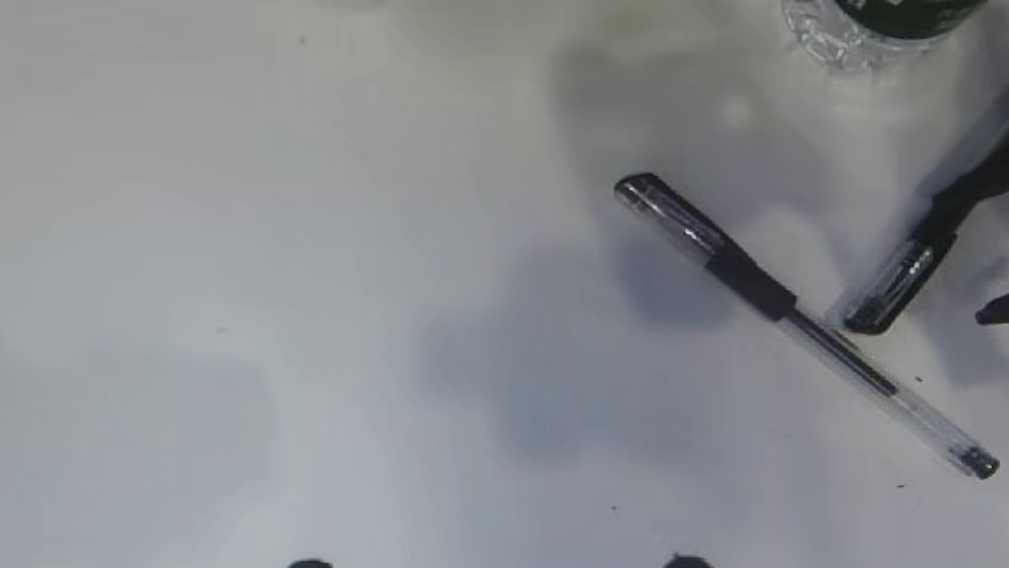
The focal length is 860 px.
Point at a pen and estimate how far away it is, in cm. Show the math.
Pixel: (644, 192)
Edge pixels: (625, 178), (989, 477)
Apparent span = √((989 − 625)² + (477 − 178)²) = 471 px
Actual span ≈ 15.2 cm
Distance = focal length × actual span ÷ apparent span = 860 × 15.2 ÷ 471 = 27.8 cm
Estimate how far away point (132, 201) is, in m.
0.269
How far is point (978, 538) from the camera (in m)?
0.281
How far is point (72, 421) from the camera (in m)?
0.259
